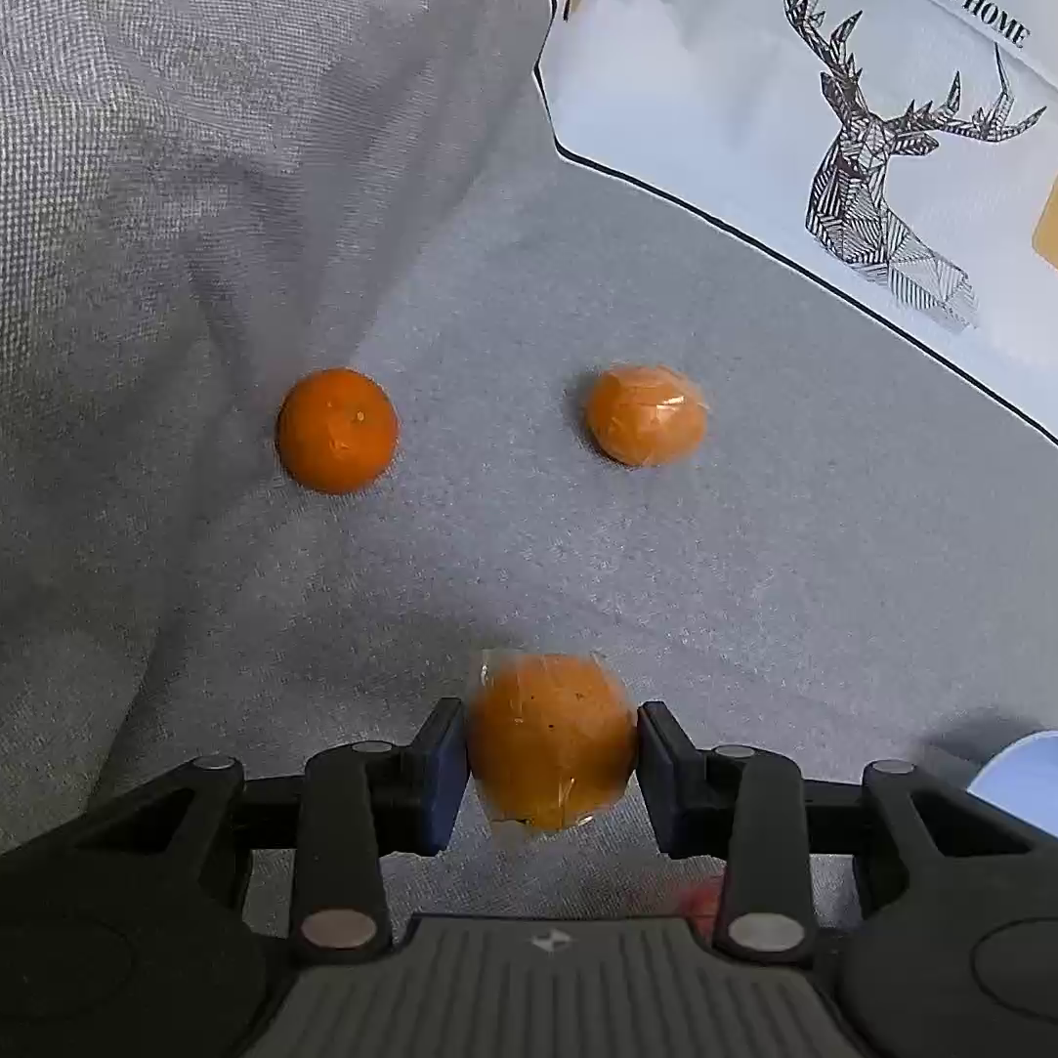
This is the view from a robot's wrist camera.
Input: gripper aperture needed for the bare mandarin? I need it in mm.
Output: 38
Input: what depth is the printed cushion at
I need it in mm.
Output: 345
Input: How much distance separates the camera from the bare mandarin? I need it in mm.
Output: 202
